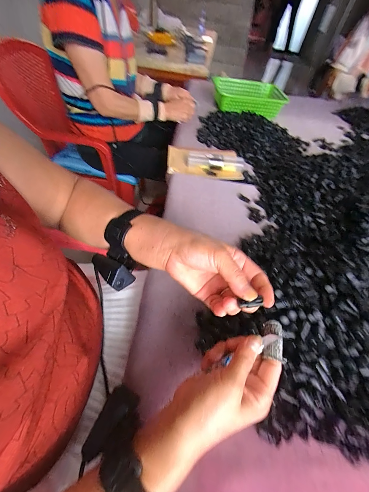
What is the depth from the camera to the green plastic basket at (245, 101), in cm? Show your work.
Edges: (213, 87), (288, 102)
Physical span across the line of sight ≈ 32.9 cm
Span in the image = √((288 − 213)² + (102 − 87)²) = 76 px
Focal length ≈ 220 px
Distance from the camera = focal length × physical span ÷ span in the image = 220 × 32.9 ÷ 76 = 95.2 cm
